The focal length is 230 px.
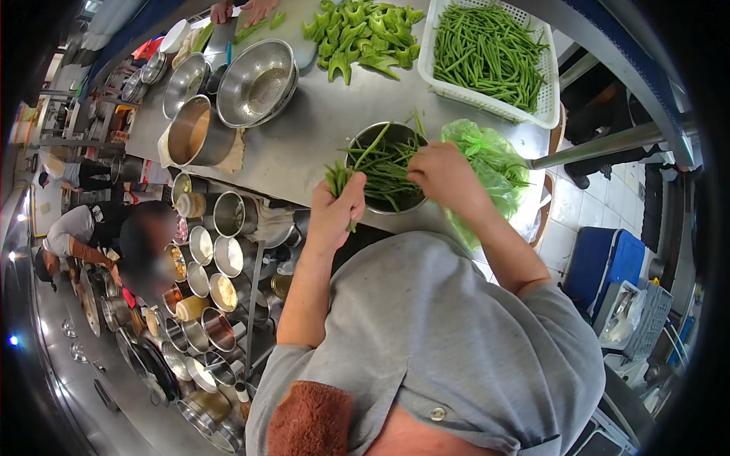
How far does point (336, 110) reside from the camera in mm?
481

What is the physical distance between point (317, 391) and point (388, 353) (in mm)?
87

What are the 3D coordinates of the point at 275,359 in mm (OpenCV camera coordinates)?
(-121, 200, 306)

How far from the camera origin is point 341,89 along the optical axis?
0.472 metres

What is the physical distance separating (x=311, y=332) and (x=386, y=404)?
23.9 centimetres

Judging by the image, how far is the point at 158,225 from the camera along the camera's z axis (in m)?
0.686

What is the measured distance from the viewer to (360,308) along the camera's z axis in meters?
0.285

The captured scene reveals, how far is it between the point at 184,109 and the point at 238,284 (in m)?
0.545

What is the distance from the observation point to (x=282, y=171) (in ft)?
1.719

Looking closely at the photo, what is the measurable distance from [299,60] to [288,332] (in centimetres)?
62.0

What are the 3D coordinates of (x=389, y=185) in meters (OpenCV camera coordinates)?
(0.065, -0.083, 0.424)

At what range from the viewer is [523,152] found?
0.392 meters

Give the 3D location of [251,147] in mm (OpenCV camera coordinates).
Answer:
(-269, -217, 538)

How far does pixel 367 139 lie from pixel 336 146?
94mm

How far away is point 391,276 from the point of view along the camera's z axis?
30.3 centimetres

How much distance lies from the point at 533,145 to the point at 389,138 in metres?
0.337

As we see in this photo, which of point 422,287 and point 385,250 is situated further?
point 385,250

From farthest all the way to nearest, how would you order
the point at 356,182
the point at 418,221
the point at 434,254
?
the point at 418,221 → the point at 434,254 → the point at 356,182

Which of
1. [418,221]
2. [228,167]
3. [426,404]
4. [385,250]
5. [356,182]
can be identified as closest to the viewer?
[426,404]

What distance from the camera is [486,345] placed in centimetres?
16.7

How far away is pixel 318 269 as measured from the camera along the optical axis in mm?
341

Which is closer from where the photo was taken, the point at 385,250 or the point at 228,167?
the point at 385,250

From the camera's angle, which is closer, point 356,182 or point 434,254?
point 356,182
